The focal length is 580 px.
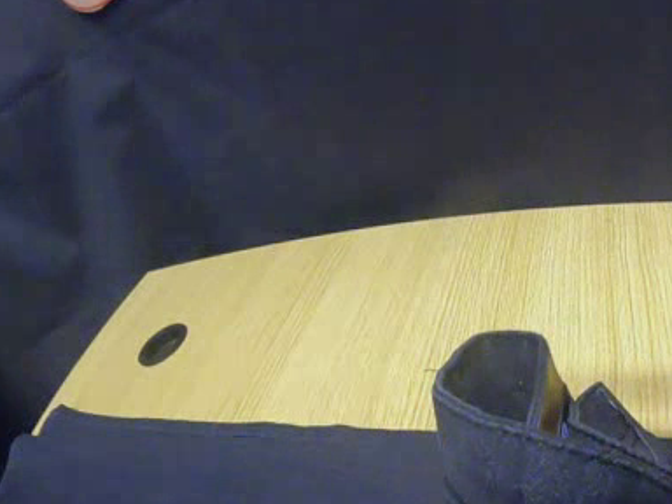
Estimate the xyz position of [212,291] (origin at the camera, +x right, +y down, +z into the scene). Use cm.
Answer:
(-13.0, 3.9, 58.5)

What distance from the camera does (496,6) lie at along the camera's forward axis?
378 millimetres

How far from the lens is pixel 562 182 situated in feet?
1.469

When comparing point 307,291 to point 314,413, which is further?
point 307,291

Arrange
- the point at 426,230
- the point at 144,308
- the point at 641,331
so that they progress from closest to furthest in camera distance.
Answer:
the point at 641,331 < the point at 426,230 < the point at 144,308

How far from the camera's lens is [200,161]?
2.055 feet

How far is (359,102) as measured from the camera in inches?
19.16

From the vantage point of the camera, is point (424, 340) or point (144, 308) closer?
point (424, 340)

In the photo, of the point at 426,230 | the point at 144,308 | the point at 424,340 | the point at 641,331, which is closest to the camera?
the point at 641,331

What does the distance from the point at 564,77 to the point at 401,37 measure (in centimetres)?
13.3

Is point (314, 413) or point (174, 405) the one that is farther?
point (174, 405)

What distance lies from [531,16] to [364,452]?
0.353 meters

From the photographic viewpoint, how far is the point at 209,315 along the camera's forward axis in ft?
1.775

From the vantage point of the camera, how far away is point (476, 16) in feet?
1.281

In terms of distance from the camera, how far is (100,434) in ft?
1.394

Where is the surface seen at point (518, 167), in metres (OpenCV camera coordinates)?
(0.147, -0.085, 0.457)

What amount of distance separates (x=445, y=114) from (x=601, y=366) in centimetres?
27.4

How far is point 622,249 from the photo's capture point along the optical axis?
0.385m

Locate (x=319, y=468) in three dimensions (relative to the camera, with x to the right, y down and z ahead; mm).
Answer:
(-14, 127, 282)

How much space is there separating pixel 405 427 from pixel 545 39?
325mm

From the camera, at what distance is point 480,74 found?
1.379 ft

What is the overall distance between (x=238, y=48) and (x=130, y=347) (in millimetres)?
340

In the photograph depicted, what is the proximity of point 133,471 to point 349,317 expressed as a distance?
20.8 cm
